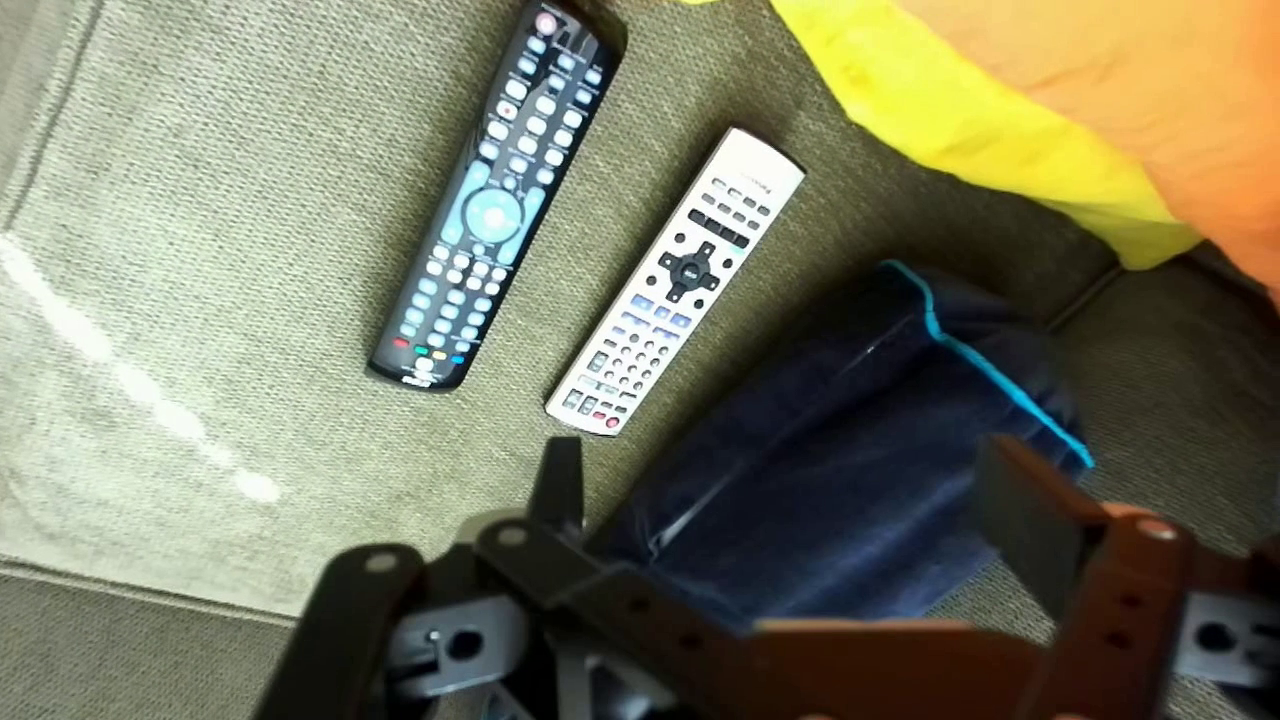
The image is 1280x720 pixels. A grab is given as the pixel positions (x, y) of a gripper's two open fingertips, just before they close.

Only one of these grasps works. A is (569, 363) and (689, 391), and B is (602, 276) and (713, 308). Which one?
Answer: B

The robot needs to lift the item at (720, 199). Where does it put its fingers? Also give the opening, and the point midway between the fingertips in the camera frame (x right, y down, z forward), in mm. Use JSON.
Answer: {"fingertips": [[606, 267], [709, 314]], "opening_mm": 72, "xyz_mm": [8, -41, 410]}

